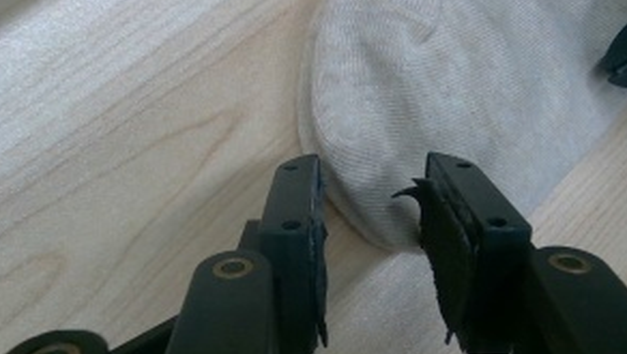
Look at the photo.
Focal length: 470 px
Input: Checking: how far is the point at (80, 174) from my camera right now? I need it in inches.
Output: 4.0
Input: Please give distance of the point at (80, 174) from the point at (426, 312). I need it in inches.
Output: 3.4
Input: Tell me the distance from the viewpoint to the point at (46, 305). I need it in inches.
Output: 3.9
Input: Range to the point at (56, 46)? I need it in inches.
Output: 4.0
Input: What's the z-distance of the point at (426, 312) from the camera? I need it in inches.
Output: 4.6
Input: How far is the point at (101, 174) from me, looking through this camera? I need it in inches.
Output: 4.0
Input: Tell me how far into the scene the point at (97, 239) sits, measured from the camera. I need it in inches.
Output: 4.0
